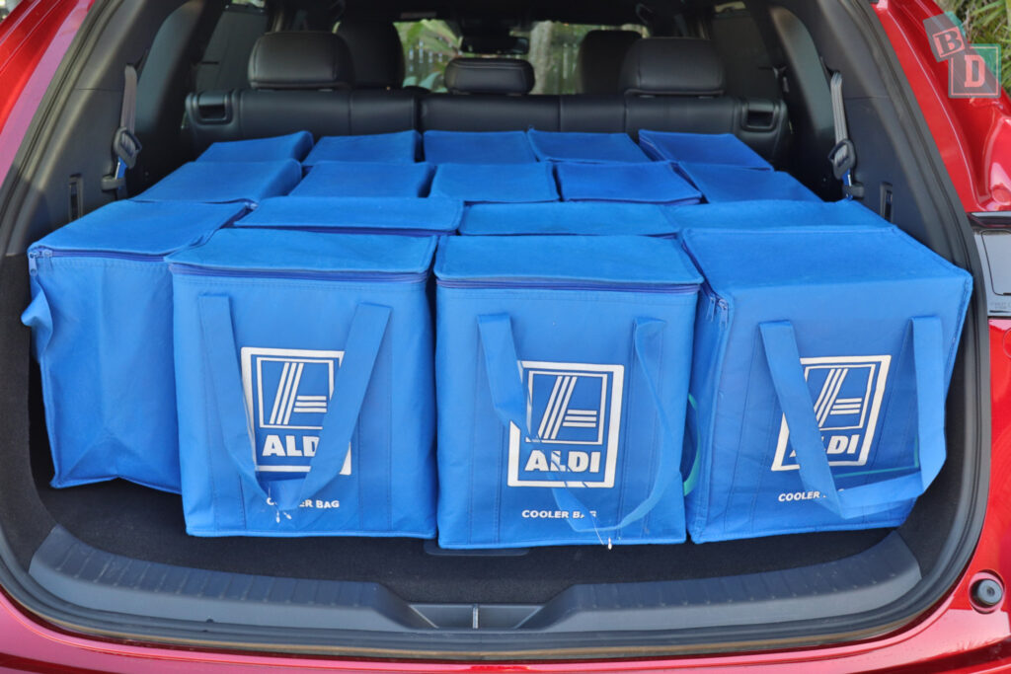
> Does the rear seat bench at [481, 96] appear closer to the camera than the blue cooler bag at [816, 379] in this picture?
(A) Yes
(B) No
B
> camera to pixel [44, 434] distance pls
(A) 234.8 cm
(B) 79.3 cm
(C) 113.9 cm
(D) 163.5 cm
D
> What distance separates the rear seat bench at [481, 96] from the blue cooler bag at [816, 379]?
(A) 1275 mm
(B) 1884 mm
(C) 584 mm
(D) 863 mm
A
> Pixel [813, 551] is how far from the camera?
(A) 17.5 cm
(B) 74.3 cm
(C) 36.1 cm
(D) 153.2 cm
D
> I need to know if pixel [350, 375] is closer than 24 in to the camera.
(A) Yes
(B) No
B
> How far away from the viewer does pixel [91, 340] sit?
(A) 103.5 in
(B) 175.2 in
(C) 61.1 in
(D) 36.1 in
C
